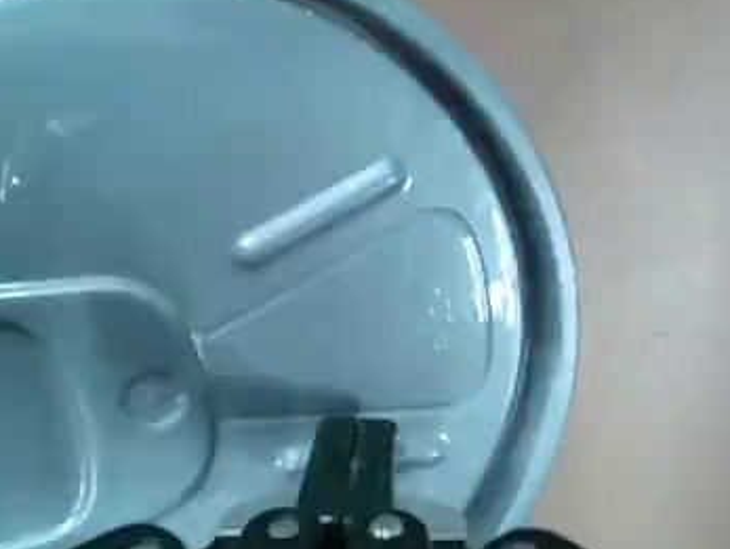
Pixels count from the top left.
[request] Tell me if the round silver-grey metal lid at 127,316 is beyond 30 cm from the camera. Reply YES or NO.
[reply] NO.
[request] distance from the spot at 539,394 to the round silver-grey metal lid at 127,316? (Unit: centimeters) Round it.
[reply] 8 cm.
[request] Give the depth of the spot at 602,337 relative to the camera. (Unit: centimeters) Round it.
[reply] 41 cm.
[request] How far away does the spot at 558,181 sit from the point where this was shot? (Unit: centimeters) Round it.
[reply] 38 cm.
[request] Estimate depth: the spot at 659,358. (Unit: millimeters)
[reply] 426 mm.
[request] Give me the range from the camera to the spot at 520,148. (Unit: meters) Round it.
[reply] 0.16 m.
